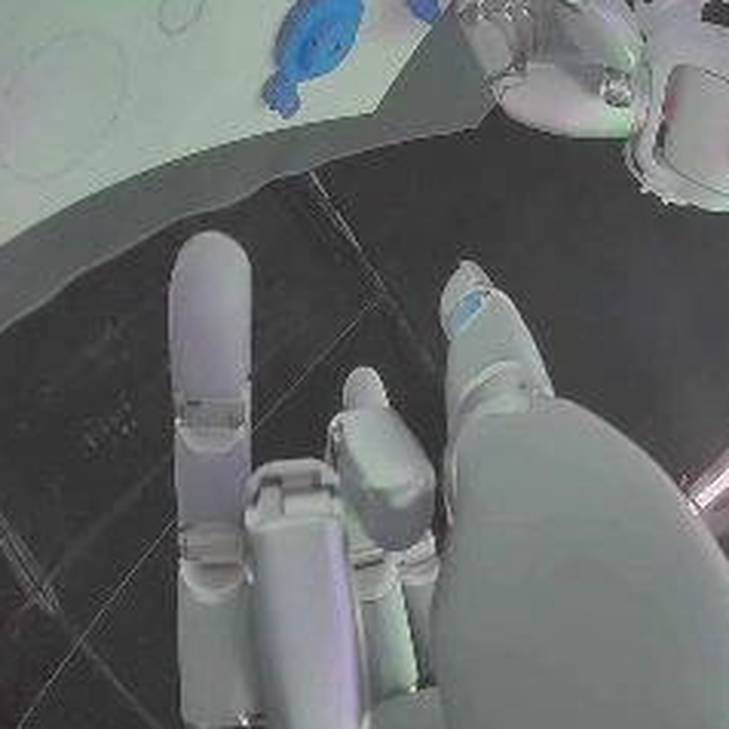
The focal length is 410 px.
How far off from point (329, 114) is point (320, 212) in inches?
27.26

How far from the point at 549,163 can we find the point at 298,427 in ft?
2.454

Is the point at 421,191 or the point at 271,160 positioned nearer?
the point at 271,160

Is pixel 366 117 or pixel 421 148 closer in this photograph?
pixel 366 117

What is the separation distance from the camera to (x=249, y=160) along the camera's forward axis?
1.097 feet

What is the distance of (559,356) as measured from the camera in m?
1.009

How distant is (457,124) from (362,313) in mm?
466

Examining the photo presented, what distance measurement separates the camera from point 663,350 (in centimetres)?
92.0

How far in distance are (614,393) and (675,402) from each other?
0.200m

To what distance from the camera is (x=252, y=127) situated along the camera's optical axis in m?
0.294

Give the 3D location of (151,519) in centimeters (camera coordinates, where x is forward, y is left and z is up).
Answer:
(68.7, 38.8, -20.0)

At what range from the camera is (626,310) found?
929 millimetres

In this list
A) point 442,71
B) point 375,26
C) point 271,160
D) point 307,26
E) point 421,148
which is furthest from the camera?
point 421,148

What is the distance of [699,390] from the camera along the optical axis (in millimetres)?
909

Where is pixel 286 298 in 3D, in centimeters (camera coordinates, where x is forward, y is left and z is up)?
(93.7, 17.5, 11.7)

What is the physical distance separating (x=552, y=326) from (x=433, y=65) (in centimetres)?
72.6

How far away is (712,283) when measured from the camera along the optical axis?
0.832 m

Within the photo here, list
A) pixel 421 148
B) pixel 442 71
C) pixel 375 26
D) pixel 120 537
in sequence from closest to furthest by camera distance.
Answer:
pixel 375 26
pixel 442 71
pixel 120 537
pixel 421 148

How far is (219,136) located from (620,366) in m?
1.052

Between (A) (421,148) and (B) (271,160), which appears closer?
(B) (271,160)

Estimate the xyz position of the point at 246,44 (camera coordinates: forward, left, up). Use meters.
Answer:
(0.222, 0.077, 0.148)

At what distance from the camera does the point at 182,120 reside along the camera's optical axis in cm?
23.3

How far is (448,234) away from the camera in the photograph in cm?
101.6
